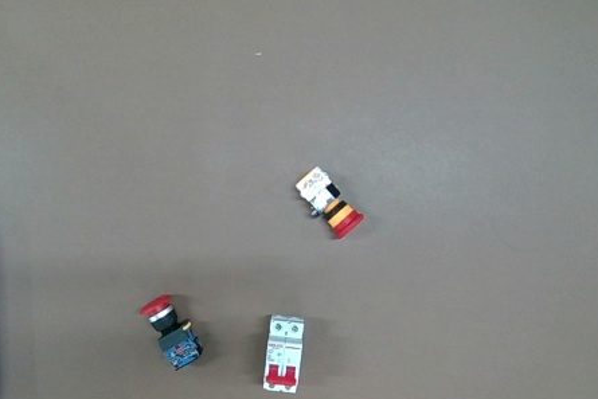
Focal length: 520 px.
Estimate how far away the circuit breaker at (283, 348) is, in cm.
53.4
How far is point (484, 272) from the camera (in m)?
0.59
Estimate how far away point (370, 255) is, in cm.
58.5
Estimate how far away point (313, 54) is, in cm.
56.4
